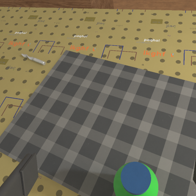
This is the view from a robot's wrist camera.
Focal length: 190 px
1. Is the bottle at pixel column 135, row 182 farther from the camera than the point at column 51, row 12? Reply YES or NO.
NO
2. Determine whether the point at column 96, row 19 is positioned at a distance of less than 80 cm from the camera. Reply YES or NO.
YES
3. Camera-to-point at column 163, row 163 range? Reply in plain English.
Measured from the camera, the point at column 163, row 163 is 34 cm away.
4. The bottle at pixel column 135, row 182 is how far from the point at column 12, row 170? Reply in plain English.
In the real scene, the point at column 12, row 170 and the bottle at pixel column 135, row 182 are separated by 29 cm, point to point.
5. The point at column 12, row 170 is less than 74 cm from camera, true? Reply YES or NO.
YES
6. Compared to the point at column 166, row 179, how much farther from the lens is the point at column 26, row 98? Reply in plain English.
With the point at column 166, row 179 set to zero depth, the point at column 26, row 98 sits at 15 cm.
